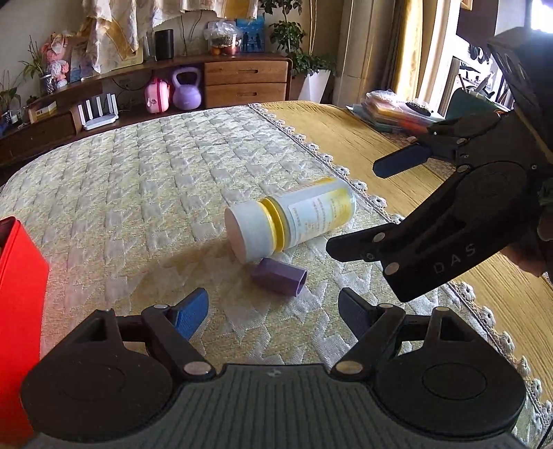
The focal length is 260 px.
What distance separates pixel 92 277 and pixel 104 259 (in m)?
0.022

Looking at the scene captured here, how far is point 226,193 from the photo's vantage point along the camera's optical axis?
10.67 inches

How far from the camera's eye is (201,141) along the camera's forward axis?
0.359m

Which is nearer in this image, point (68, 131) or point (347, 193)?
point (347, 193)

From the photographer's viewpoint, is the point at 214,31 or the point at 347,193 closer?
the point at 347,193

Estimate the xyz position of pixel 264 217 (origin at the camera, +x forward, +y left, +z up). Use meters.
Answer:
(0.183, 0.006, 0.009)

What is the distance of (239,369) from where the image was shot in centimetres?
5.8

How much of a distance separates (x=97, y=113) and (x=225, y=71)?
88.5 centimetres

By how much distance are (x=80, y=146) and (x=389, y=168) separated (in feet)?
1.503

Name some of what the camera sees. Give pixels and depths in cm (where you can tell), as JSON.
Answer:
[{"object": "red tin", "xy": [21, 311]}, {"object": "small purple hexagonal plastic cap", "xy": [279, 276], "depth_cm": 17.9}]

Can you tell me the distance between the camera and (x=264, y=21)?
1316 millimetres

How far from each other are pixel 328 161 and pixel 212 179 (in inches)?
6.15

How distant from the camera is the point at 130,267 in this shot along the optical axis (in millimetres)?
191

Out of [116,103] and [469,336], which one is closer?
[469,336]

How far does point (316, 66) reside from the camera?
139.7cm

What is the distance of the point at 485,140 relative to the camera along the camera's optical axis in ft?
0.383

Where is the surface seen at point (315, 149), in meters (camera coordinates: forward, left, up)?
(0.360, -0.061, 0.117)

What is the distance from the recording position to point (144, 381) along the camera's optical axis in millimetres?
49
